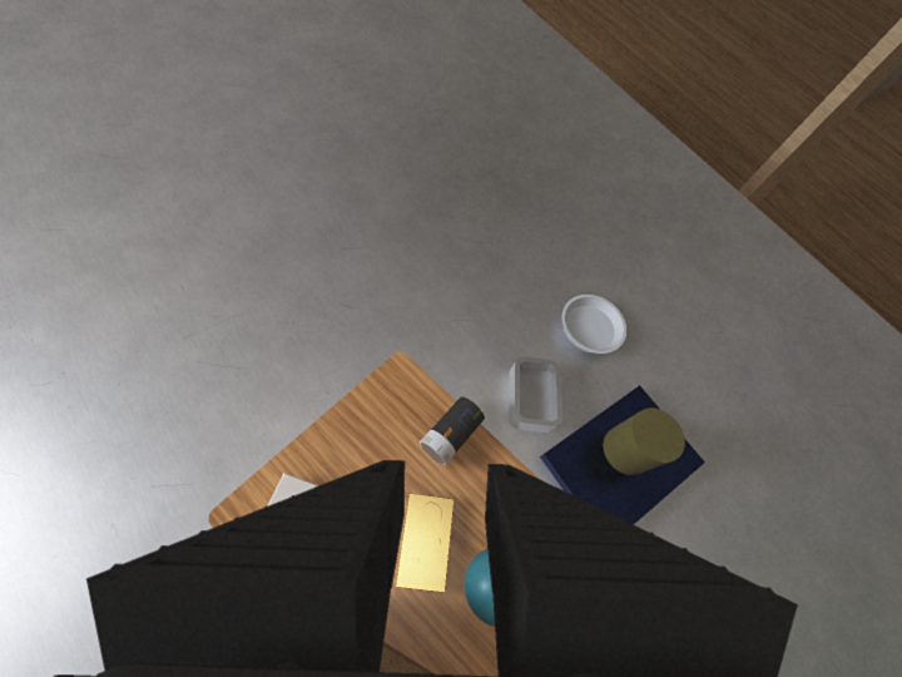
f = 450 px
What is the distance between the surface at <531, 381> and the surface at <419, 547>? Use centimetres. 20.3cm
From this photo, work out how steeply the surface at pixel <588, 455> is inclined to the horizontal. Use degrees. 0 deg
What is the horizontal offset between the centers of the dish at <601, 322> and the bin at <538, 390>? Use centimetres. 12.0cm
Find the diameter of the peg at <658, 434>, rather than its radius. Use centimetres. 5.0cm
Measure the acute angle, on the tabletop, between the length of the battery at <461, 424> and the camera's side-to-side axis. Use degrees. 50 deg
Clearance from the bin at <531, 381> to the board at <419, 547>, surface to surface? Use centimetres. 9.8cm
